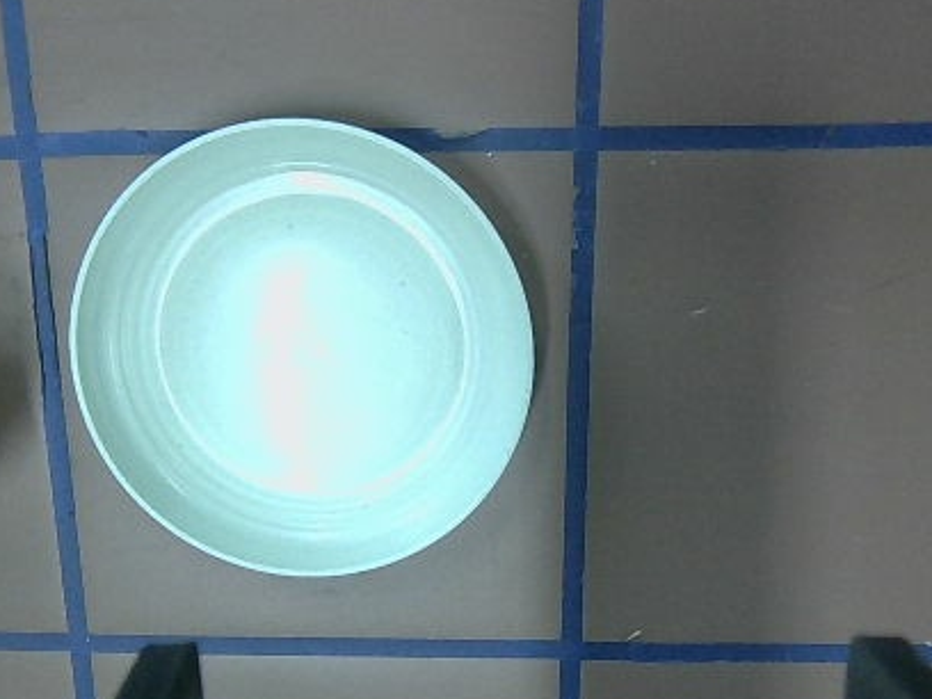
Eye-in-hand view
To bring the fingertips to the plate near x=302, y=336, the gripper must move 3.2 in to the left, 0.1 in up and 12.4 in forward.
